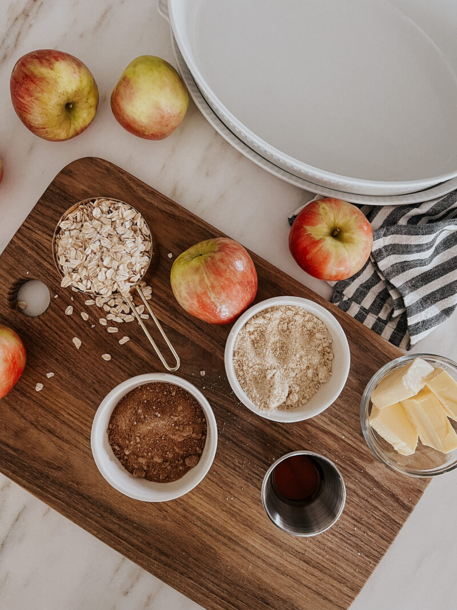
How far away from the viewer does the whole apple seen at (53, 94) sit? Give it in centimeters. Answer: 48.2 centimeters
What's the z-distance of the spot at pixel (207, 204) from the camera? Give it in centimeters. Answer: 53.7 centimeters
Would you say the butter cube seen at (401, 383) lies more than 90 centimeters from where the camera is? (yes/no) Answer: no
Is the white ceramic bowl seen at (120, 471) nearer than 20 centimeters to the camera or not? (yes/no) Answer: no
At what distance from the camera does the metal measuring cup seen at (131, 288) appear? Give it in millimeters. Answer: 509 millimeters
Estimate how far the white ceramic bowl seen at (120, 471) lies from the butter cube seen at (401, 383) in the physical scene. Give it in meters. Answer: 0.234 meters
